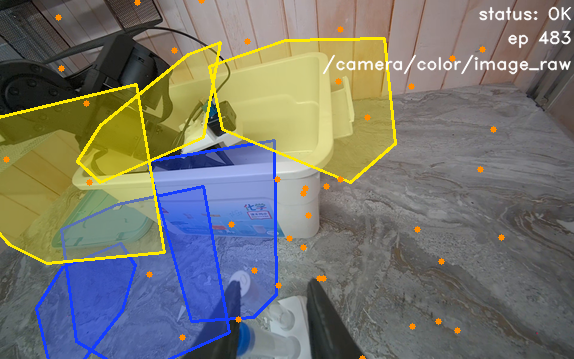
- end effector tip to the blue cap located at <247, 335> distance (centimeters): 3.1
